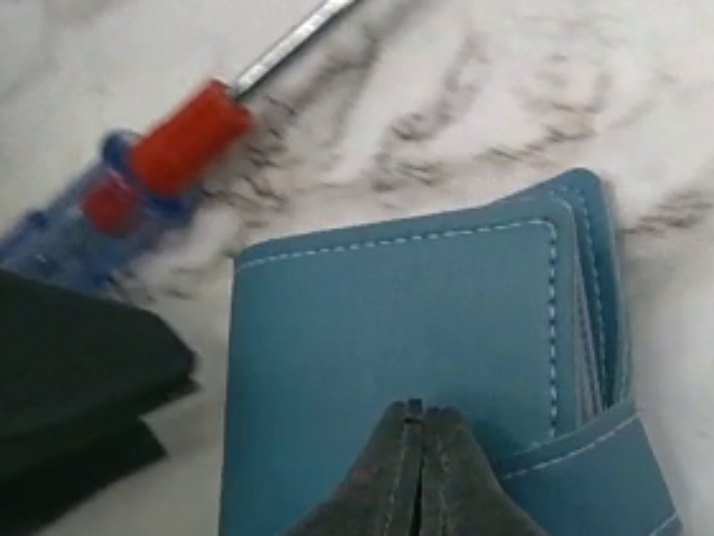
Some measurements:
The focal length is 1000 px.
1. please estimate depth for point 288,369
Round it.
16cm
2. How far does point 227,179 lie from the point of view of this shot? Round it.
20cm
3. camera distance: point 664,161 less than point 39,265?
yes
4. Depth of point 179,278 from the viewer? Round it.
21cm
